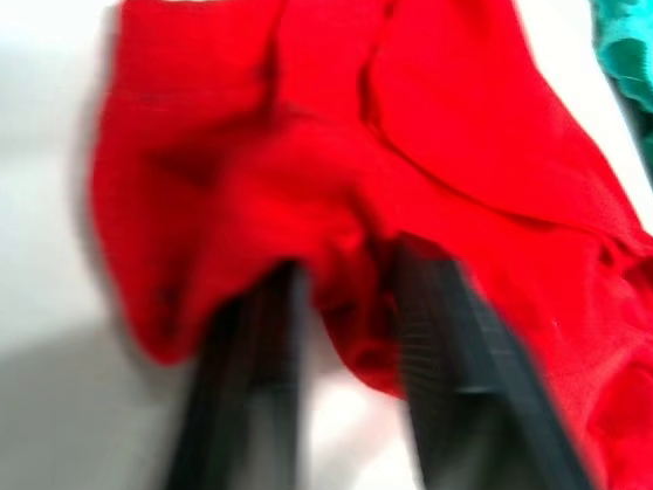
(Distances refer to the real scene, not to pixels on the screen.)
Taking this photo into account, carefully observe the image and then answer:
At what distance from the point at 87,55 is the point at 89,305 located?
0.05 m

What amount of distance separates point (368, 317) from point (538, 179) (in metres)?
0.10

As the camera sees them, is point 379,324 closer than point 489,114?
Yes

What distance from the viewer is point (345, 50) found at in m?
0.12

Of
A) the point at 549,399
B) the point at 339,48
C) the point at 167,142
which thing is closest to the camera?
the point at 549,399

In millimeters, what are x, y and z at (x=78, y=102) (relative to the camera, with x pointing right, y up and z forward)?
(-46, 27, 84)

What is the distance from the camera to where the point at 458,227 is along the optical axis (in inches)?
5.32

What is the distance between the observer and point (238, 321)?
6.5 cm

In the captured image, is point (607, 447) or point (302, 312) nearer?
point (302, 312)

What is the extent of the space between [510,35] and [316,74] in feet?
0.32

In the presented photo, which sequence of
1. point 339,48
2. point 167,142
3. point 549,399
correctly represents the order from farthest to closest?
point 339,48 → point 167,142 → point 549,399

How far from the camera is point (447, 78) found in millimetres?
149

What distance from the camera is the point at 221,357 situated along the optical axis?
6.1cm

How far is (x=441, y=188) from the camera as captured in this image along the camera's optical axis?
13.7 centimetres

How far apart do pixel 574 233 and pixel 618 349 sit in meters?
0.04

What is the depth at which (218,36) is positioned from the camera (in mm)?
97

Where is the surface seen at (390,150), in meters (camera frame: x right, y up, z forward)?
(0.018, 0.026, 0.126)

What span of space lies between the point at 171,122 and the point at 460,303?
6.2 centimetres

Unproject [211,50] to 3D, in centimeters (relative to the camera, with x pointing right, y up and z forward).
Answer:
(-2.4, 4.1, 9.6)

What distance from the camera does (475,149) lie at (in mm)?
149

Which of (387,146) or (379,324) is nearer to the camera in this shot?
(379,324)

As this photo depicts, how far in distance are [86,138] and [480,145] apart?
4.61 inches

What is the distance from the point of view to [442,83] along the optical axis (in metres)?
0.15
